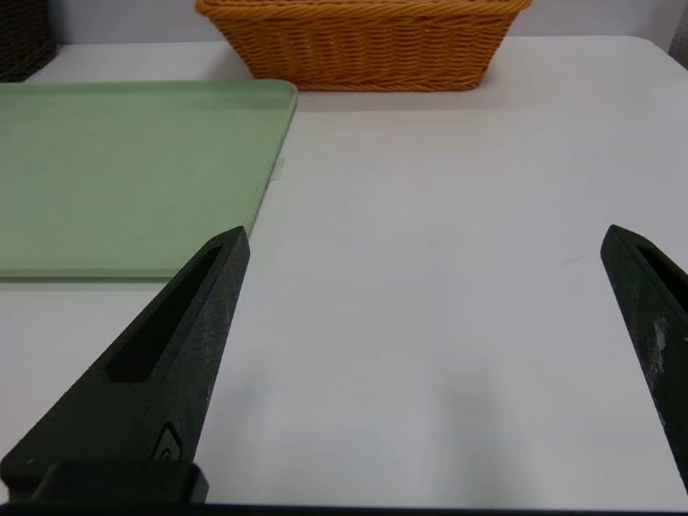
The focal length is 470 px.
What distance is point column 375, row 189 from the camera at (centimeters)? 33 centimeters.
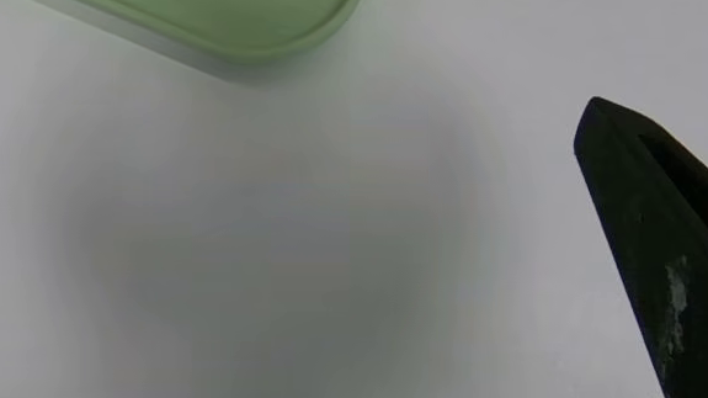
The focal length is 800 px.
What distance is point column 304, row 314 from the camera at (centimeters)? 23 centimeters.
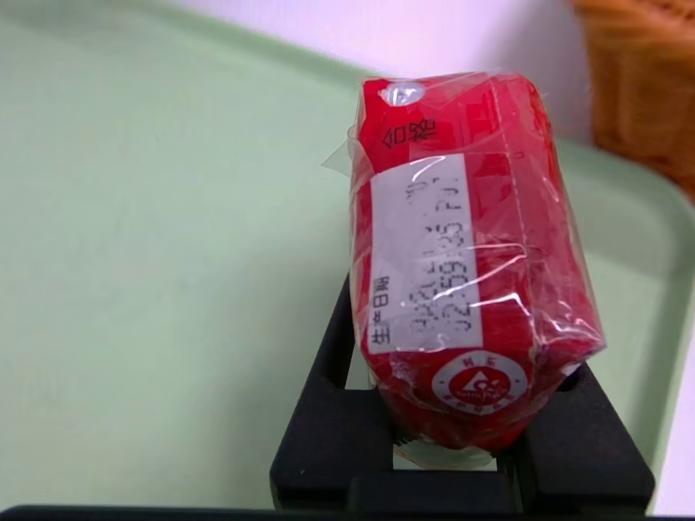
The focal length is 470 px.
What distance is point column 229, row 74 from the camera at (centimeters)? 25 centimeters.
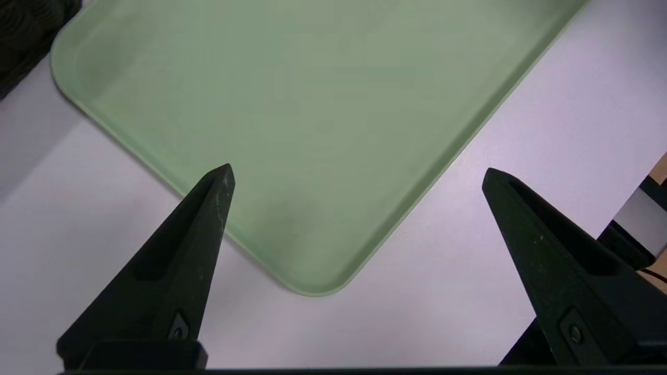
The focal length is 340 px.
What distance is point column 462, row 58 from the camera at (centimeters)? 27 centimeters.
